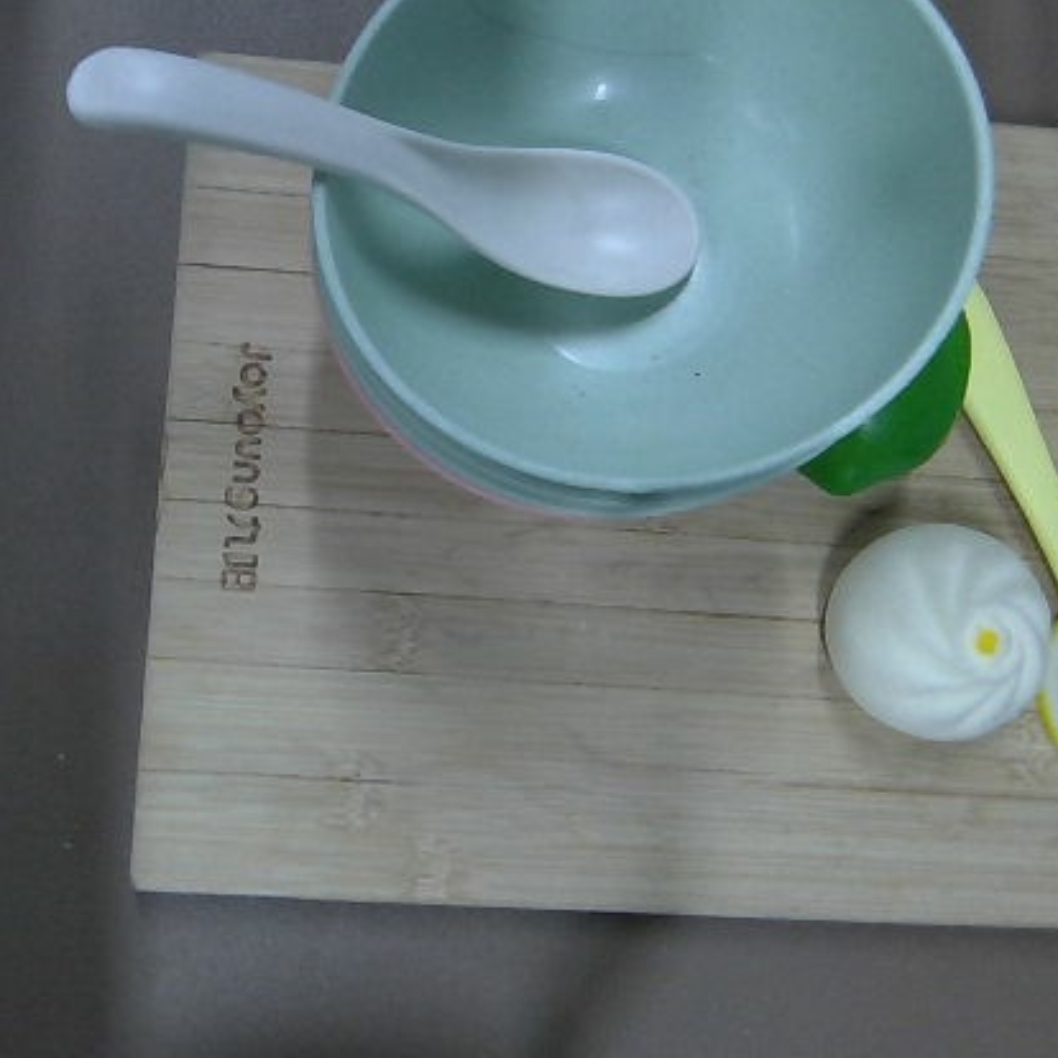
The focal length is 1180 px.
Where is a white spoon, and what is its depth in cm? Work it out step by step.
Location: (387, 154)
Edge pixels: (68, 102), (698, 248)
Size in pixels = sqrt((698 - 68)^2 + (248 - 102)^2) = 647 px
Real size ≈ 15.0 cm
Distance = focal length * real size / size in pixels = 1180 * 15.0 / 647 = 27.4 cm
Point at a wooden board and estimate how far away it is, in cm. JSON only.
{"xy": [566, 701], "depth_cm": 34.1}
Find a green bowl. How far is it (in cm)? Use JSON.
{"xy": [821, 164], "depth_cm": 27.4}
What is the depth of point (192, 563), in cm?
33.5
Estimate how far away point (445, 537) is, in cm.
34.1
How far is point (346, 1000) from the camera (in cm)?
33.8
